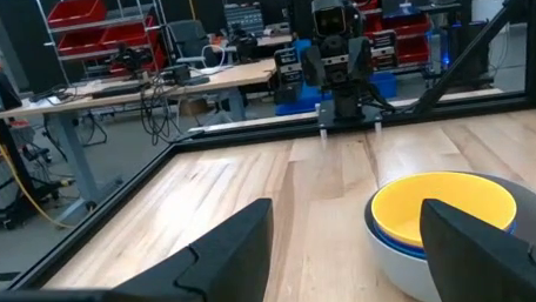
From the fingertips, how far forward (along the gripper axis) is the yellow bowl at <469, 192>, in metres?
0.230 metres
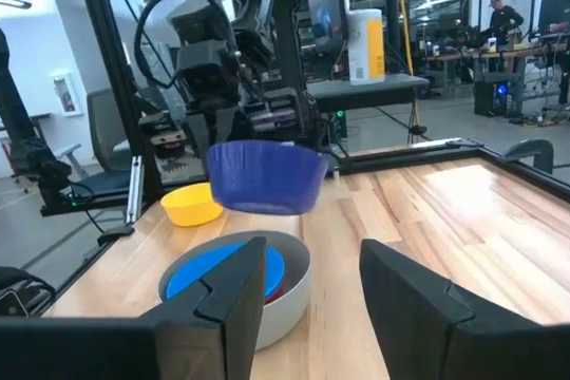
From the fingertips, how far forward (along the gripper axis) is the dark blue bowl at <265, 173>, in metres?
0.151 metres
